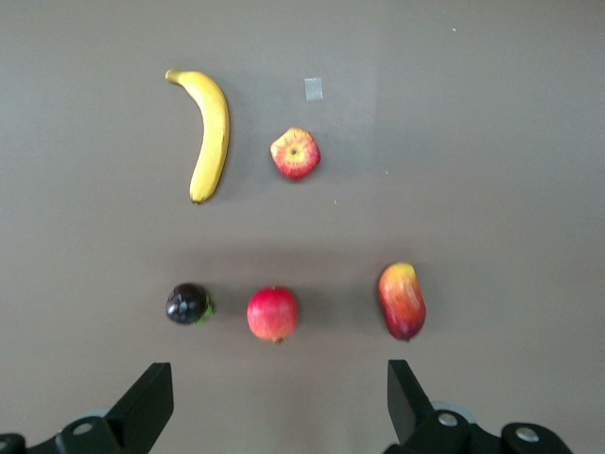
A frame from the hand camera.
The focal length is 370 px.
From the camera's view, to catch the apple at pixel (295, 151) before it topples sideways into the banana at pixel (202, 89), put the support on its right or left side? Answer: left
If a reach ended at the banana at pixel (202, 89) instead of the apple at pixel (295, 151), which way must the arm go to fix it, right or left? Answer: right
